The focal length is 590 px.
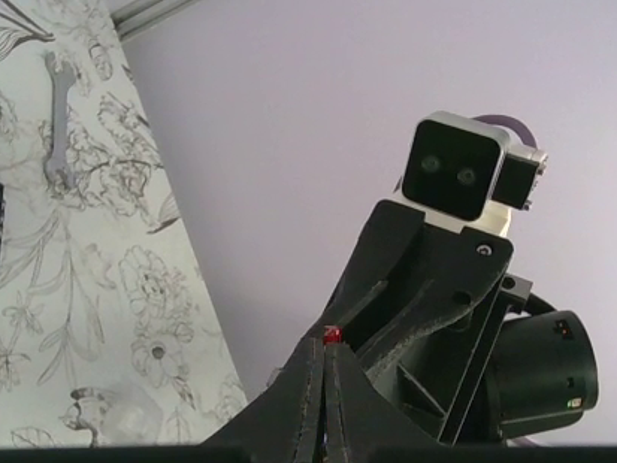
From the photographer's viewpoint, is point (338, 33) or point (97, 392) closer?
point (97, 392)

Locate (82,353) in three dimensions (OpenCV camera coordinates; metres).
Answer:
(-0.206, 0.112, 0.534)

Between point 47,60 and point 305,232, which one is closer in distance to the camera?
point 47,60

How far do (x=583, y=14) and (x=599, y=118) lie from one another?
141mm

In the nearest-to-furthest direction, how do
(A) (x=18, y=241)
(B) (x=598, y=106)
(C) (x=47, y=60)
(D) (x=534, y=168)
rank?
(D) (x=534, y=168)
(A) (x=18, y=241)
(C) (x=47, y=60)
(B) (x=598, y=106)

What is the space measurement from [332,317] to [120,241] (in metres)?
0.529

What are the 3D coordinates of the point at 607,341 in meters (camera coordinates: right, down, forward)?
(0.399, 0.146, 0.753)

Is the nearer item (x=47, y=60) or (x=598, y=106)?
(x=47, y=60)

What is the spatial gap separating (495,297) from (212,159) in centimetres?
68.3

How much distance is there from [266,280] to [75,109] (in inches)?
12.93

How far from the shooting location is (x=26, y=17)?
26.28 inches

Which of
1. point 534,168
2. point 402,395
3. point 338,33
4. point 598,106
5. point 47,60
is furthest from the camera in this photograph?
point 338,33

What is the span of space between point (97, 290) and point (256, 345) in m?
0.293

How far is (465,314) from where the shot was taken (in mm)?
206

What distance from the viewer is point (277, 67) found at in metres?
0.870

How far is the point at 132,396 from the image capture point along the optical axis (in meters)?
0.573

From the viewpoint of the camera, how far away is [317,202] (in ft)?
2.754

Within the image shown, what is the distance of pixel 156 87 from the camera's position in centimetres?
89.6

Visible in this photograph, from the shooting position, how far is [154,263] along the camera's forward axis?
2.337 feet

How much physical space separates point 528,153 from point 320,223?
579mm

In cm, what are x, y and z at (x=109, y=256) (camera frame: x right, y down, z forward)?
(-21.2, 2.7, 63.4)

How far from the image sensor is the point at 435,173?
0.915 feet

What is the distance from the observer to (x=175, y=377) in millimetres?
655
